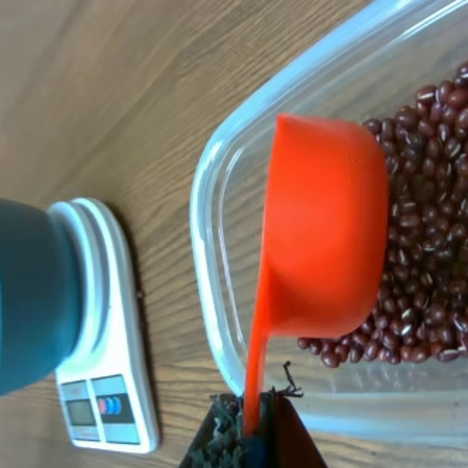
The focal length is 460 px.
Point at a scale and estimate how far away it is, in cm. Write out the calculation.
Location: (102, 374)
Edges: (74, 199), (114, 451)
Size in the image = √((114 − 74)² + (451 − 199)²) = 255 px
Actual size ≈ 21.2 cm
Distance from the camera = focal length × actual size / size in the image = 460 × 21.2 / 255 = 38.2 cm
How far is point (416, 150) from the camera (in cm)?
16.2
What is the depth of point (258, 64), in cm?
26.9
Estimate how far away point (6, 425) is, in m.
0.66
